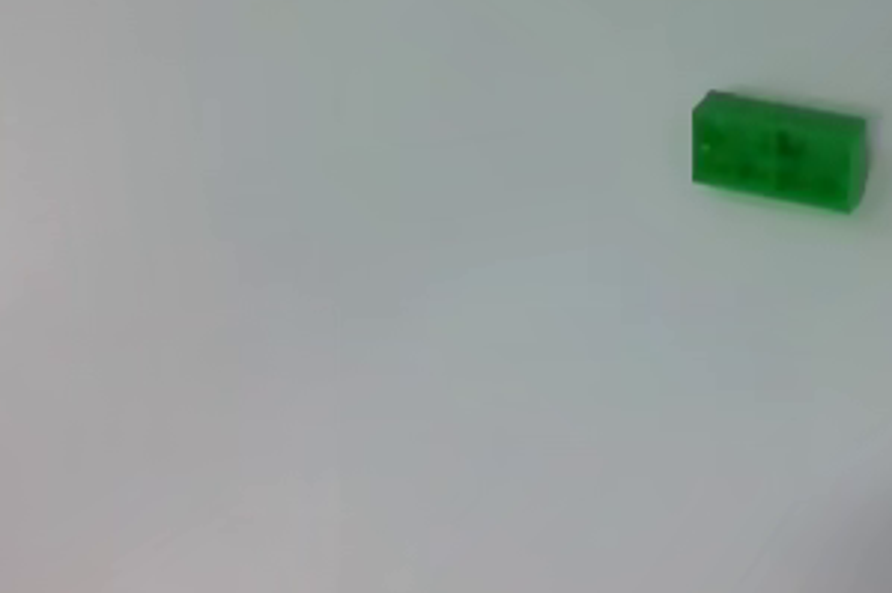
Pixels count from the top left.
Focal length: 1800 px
Measure the width of the block at (777, 153) from the image. Roughly is fine. Tell me briefly. Maybe 18 millimeters.
Tell me the actual length of the block at (777, 153). Roughly is fine. Tell me briefly. I'd say 33 millimeters.
Looking at this photo, what's the depth of the block at (777, 153)? Roughly is fine. Tell me briefly. About 334 millimeters from the camera.
